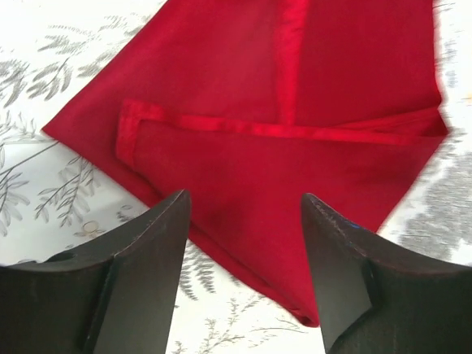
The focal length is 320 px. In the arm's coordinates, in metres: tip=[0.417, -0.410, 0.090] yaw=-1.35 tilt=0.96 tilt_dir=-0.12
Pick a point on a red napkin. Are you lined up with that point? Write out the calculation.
Red napkin: pixel (278, 83)
Where the gripper would land if lowered vertically: (205, 190)
Error right in the picture: about 0.053 m
Error up in the picture: about 0.074 m
Picture right, in the arm's axes = (cos(yaw), sin(yaw)) = (cos(-1.35), sin(-1.35)) = (0.219, -0.976)
Picture up, in the arm's axes = (-sin(yaw), cos(yaw)) = (0.976, 0.219)
Move = error right * picture right + error up * picture up = 0.053 * (0.219, -0.976) + 0.074 * (0.976, 0.219) = (0.084, -0.036) m
New position = tip + move = (0.417, -0.410) + (0.084, -0.036) = (0.501, -0.446) m
Distance to move = sqrt(0.084^2 + (-0.036)^2) = 0.091 m
Lined up (within 0.02 m)? 0.091 >= 0.02, so no
